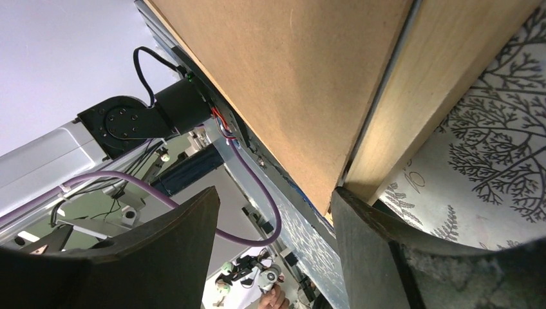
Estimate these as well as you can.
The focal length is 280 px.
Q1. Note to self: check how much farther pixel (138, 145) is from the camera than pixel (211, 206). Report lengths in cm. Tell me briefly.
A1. Subtracting the depth of pixel (211, 206) from that of pixel (138, 145) gives 20.1 cm.

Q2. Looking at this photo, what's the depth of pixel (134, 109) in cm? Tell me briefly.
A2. Pixel (134, 109) appears at a camera distance of 32.1 cm.

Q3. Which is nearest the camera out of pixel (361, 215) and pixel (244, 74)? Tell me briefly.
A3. Of pixel (361, 215) and pixel (244, 74), the one in front from the camera's view is pixel (361, 215).

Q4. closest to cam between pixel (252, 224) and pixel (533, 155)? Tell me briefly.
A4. In the comparison between pixel (252, 224) and pixel (533, 155), the closer to the camera is pixel (533, 155).

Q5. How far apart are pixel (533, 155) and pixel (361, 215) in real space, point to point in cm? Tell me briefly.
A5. A straight line from pixel (533, 155) to pixel (361, 215) would be 5.0 cm long.

